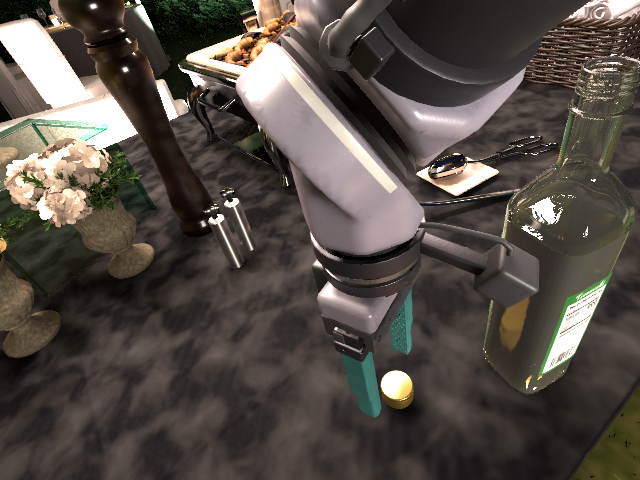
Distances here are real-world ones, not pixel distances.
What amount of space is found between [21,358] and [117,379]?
0.17 metres

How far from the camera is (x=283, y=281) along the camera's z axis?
20.72 inches

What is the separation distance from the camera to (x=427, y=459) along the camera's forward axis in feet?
1.07

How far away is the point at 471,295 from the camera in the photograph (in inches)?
17.65

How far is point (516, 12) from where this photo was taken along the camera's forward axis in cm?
7.8

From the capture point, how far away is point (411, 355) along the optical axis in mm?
405

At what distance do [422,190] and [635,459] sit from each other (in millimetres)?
913

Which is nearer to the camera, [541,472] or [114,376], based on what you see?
[541,472]

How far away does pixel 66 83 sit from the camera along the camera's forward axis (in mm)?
2954

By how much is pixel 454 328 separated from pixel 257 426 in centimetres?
23.7

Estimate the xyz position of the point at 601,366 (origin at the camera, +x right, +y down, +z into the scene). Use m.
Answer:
(0.272, 0.122, 0.359)

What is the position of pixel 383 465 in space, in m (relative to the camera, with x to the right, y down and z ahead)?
(0.057, 0.201, 0.331)

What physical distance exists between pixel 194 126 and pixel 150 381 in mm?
802

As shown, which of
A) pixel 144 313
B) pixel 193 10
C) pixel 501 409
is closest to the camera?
pixel 501 409

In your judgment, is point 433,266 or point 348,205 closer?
point 348,205

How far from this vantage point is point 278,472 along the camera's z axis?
342 millimetres

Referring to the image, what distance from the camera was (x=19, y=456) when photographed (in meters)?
0.40

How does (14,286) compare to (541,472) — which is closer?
(541,472)

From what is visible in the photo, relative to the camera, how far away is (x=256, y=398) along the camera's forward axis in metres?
0.40

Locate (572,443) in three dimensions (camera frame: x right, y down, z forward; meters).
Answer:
(0.215, 0.173, 0.316)

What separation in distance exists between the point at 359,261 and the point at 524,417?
261 mm

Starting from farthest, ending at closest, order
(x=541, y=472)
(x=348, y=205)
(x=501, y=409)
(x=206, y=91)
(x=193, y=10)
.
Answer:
(x=193, y=10) → (x=206, y=91) → (x=501, y=409) → (x=541, y=472) → (x=348, y=205)

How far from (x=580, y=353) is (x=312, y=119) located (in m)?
0.39
